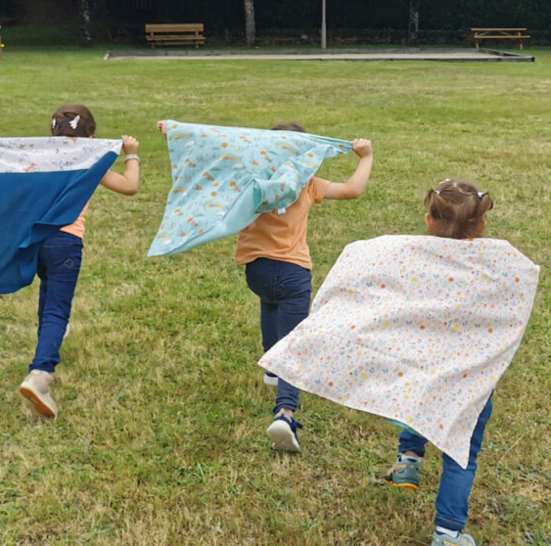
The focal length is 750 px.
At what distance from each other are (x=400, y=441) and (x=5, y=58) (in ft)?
82.9

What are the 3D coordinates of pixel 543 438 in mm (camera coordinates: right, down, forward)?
(1356, 838, 3777)

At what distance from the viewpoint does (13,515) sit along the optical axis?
3.24 meters

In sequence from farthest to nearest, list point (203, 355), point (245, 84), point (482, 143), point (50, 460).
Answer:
1. point (245, 84)
2. point (482, 143)
3. point (203, 355)
4. point (50, 460)

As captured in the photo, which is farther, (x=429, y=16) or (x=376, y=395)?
(x=429, y=16)

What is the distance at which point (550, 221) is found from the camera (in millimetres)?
7328

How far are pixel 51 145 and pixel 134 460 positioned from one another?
185cm

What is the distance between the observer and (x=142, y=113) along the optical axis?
1338cm

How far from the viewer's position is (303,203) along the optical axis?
377cm

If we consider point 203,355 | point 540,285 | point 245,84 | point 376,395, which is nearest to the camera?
point 376,395

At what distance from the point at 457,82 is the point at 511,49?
16108 mm

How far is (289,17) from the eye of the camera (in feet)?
119

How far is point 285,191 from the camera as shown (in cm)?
354

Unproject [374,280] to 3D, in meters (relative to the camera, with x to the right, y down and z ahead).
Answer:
(0.40, 0.03, 3.02)

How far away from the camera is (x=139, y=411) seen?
4.05 m

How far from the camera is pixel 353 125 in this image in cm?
1242

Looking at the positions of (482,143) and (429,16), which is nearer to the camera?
(482,143)

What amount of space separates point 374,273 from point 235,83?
15.8 meters

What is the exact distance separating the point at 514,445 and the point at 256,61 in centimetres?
2303

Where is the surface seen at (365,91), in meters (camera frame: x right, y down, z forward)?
(2.04, -4.11, 16.79)

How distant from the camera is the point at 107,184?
4.25 meters

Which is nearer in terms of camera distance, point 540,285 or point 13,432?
point 13,432

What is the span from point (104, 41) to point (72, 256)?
32722 millimetres
